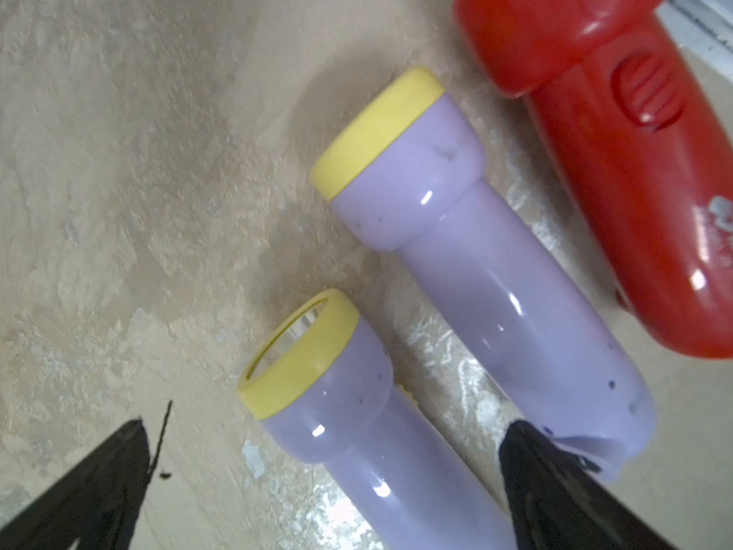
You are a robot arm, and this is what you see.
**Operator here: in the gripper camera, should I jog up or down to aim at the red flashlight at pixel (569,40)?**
up

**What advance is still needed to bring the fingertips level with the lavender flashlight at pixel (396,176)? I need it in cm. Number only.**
3.1

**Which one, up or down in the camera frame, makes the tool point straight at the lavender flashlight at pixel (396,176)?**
up

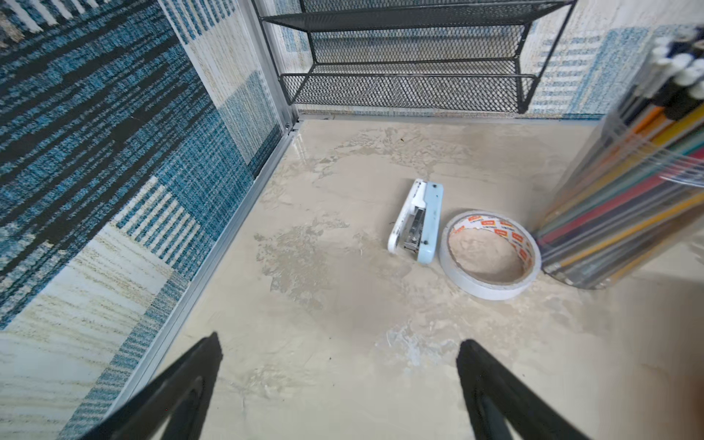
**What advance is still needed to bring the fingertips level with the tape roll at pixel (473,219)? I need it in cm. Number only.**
18.9

